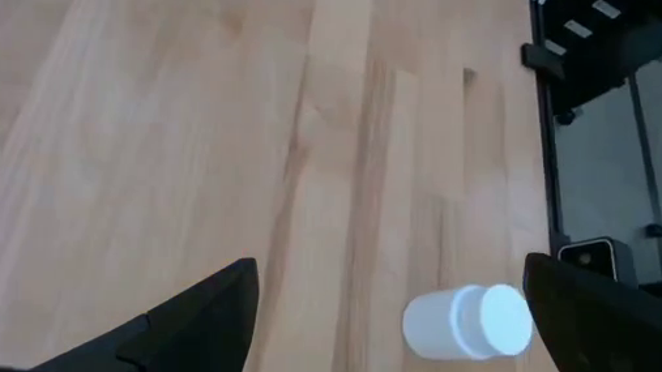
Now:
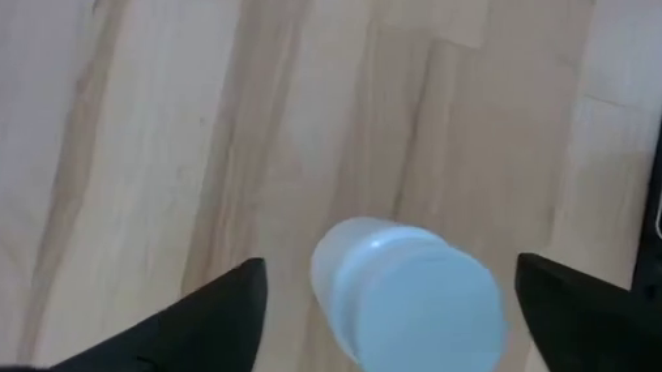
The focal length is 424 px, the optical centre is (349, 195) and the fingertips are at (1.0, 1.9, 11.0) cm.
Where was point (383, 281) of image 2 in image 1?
[485, 299]
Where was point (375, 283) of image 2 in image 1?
[483, 301]
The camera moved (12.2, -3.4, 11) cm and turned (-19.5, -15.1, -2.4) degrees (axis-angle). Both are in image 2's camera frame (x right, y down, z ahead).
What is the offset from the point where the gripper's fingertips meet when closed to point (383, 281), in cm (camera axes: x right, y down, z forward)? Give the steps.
In image 1: (485, 299)
Lens distortion: small
With the camera's turn undone = (485, 299) rotated by (19.5, 15.1, 2.4) degrees = (615, 164)
Disparity in x = 615 − 383 = 232 px
Pixels from centre = 615 − 349 = 266 px
Depth = (focal length × move right − pixels from centre × move ahead) / disparity = (424 × 12.2 − 266 × 11) / 232 = (5172.8 − 2926) / 232 = 2246.8 / 232 = 9.7 cm
Right of the camera = (x − centre x) × depth / focal length = (383 − 349) × 9.7 / 424 = 0.8 cm
Down from the camera = (y − centre y) × depth / focal length = (281 − 195) × 9.7 / 424 = 2.0 cm
Offset = (right, down, depth) − fingertips = (0.8, 2.0, 9.7) − (1.0, 1.9, 11.0) = (-0.2, 0.1, -1.3) cm
Between the fingers? yes
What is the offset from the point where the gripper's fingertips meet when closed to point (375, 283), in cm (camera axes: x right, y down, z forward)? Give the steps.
In image 1: (483, 301)
Lens distortion: small
With the camera's turn undone = (483, 301) rotated by (19.5, 15.1, 2.4) degrees = (613, 166)
Disparity in x = 613 − 375 = 238 px
Pixels from centre = 613 − 349 = 264 px
Depth = (focal length × move right − pixels from centre × move ahead) / disparity = (424 × 12.2 − 264 × 11) / 238 = (5172.8 − 2904) / 238 = 2268.8 / 238 = 9.5 cm
Right of the camera = (x − centre x) × depth / focal length = (375 − 349) × 9.5 / 424 = 0.6 cm
Down from the camera = (y − centre y) × depth / focal length = (283 − 195) × 9.5 / 424 = 2.0 cm
Offset = (right, down, depth) − fingertips = (0.6, 2.0, 9.5) − (1.0, 1.9, 11.0) = (-0.4, 0.1, -1.5) cm
Between the fingers? yes
